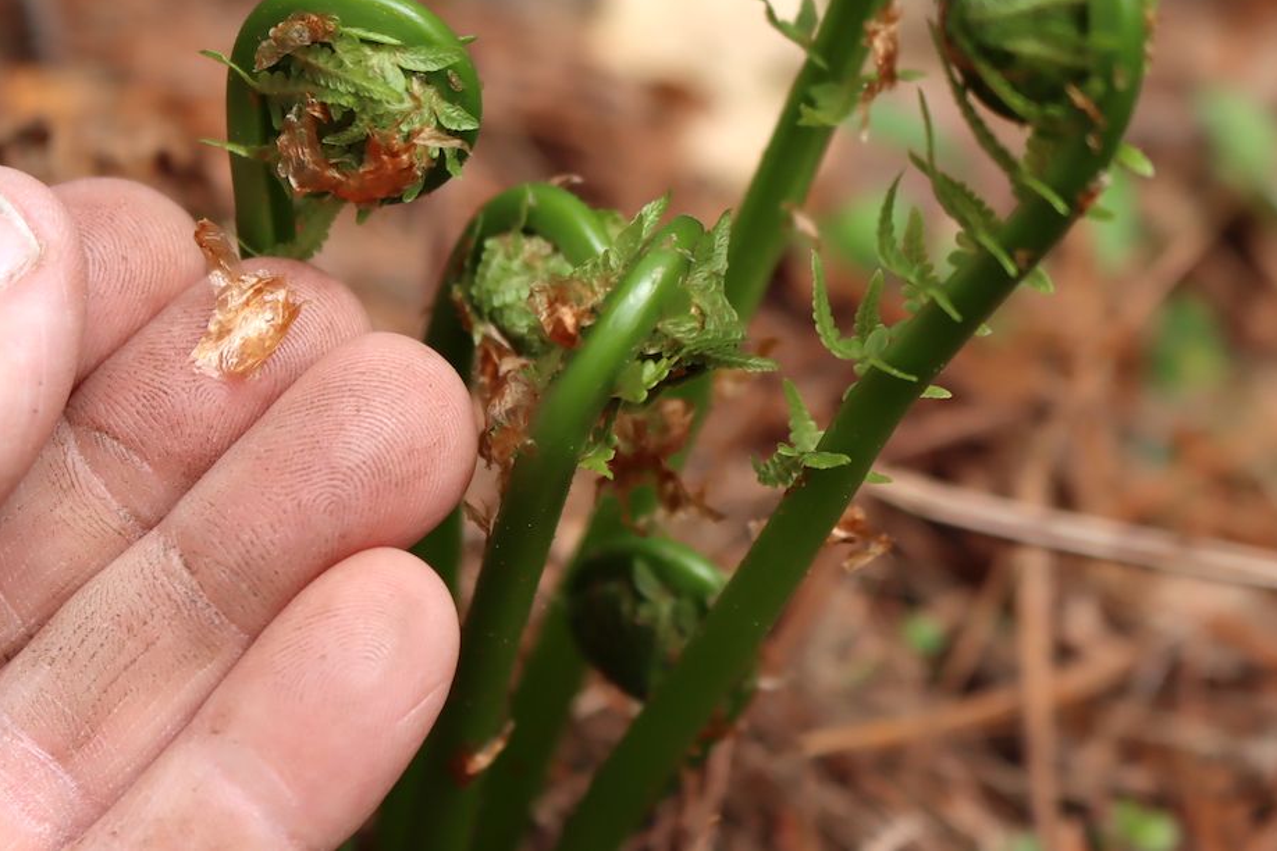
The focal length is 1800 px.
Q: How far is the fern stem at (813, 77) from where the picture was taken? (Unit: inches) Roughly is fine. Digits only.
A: 7
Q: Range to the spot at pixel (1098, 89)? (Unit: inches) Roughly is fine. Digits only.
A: 6
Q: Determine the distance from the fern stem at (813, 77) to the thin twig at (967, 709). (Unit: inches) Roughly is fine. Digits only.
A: 5
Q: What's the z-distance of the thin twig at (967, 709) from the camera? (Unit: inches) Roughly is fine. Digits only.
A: 11
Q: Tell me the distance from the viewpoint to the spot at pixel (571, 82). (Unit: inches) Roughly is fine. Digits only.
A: 15
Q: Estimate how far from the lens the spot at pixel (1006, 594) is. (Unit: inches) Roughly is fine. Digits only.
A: 12
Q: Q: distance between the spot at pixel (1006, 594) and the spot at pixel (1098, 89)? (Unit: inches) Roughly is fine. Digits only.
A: 6
